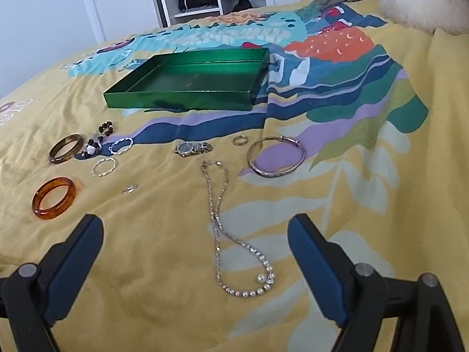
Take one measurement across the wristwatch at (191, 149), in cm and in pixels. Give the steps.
Physical span: about 5.4 cm
Edge pixels: (175, 149), (212, 149)
Span in pixels = 212 - 175 = 37 px
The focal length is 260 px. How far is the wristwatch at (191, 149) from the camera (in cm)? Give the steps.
Distance = focal length * physical span / span in pixels = 260 * 5.4 / 37 = 37.9 cm
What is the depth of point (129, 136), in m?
0.415
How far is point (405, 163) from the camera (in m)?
0.191
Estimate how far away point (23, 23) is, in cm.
170.7
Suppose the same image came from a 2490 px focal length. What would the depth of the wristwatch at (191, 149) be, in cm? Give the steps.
Distance = focal length * physical span / span in pixels = 2490 * 5.4 / 37 = 363.4 cm
